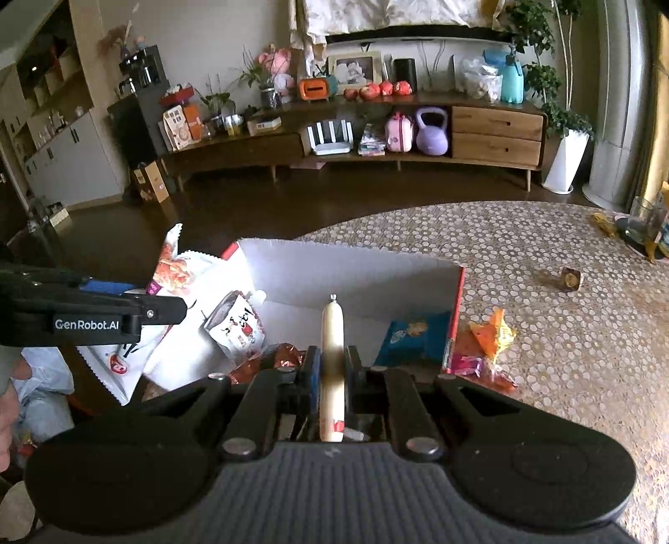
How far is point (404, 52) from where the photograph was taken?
1.425m

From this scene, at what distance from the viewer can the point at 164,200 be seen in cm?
214.7

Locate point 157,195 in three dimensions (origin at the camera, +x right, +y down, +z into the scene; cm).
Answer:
(-132.9, -64.8, 208.6)

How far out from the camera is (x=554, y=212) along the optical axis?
0.502 m

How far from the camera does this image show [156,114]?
1.828 metres

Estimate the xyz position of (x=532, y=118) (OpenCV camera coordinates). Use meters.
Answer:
(1.002, -0.799, 1.165)

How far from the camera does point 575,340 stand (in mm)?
305

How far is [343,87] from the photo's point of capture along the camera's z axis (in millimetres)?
1571

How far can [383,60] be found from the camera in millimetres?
1482

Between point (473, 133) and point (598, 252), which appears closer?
point (598, 252)

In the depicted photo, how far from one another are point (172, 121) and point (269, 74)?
772mm

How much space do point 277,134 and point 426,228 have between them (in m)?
1.457

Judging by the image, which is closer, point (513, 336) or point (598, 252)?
point (513, 336)

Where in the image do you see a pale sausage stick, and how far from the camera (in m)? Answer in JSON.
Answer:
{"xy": [333, 335], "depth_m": 0.132}

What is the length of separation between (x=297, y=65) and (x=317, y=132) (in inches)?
18.32

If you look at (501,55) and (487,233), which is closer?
(487,233)

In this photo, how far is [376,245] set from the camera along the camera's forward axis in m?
0.509

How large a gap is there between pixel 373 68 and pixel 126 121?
1.848 m
